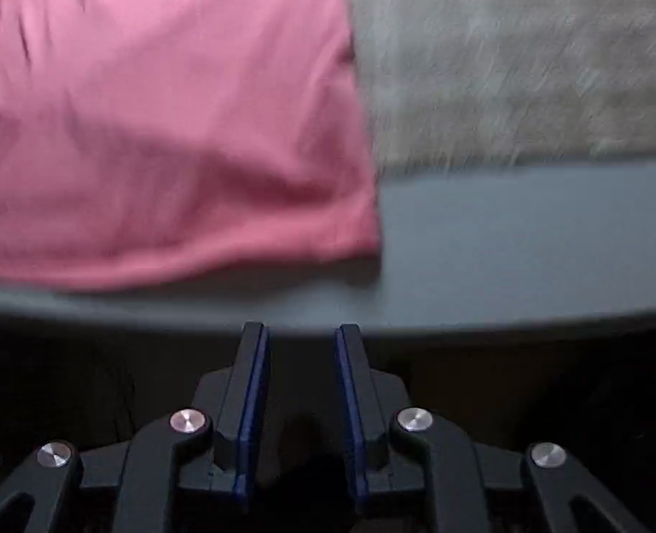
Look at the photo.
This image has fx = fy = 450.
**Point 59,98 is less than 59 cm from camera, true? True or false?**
true

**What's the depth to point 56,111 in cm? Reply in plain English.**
About 27.5 cm.

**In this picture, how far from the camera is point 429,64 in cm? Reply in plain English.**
It's about 20.8 cm away.

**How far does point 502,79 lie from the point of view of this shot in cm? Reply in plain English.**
It's 19.4 cm away.

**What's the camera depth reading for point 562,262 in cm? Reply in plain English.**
The depth is 17.3 cm.

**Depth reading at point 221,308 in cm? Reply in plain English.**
It's about 21.7 cm away.

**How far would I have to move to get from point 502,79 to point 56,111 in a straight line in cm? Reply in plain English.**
My estimate is 30.7 cm.

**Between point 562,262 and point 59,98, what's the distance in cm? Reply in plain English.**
roughly 35.0 cm

